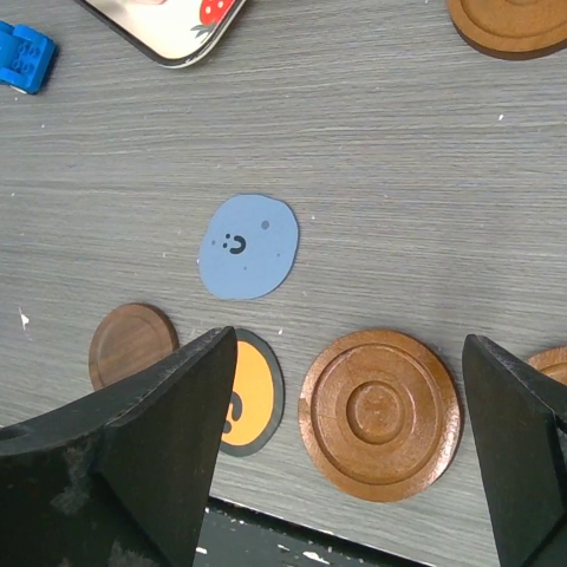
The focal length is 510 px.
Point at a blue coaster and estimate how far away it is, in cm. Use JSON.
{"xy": [253, 235], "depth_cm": 38.8}
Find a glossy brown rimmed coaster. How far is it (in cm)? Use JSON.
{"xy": [378, 410], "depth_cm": 33.3}
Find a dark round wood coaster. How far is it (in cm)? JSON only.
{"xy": [134, 339], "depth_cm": 41.2}
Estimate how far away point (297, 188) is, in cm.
38.1
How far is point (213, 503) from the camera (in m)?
0.378
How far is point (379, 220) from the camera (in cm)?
35.5
